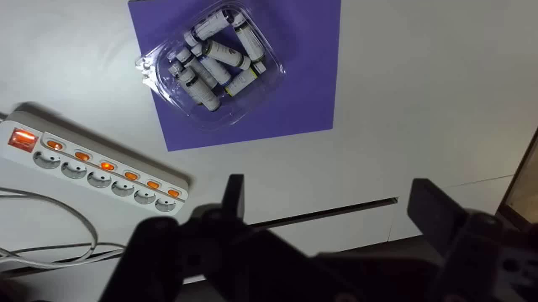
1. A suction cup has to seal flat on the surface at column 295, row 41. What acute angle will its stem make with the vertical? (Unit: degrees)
approximately 1°
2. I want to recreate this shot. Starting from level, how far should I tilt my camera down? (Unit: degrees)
approximately 55°
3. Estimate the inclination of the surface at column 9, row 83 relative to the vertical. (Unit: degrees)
approximately 90°
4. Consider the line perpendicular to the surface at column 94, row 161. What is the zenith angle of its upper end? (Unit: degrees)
approximately 8°
